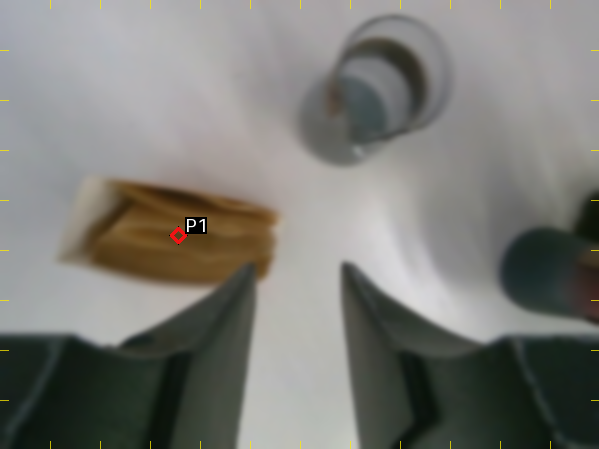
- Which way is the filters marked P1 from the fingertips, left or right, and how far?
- 7.9 centimeters to the left, roughly.
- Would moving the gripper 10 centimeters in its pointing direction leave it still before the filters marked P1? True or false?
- false
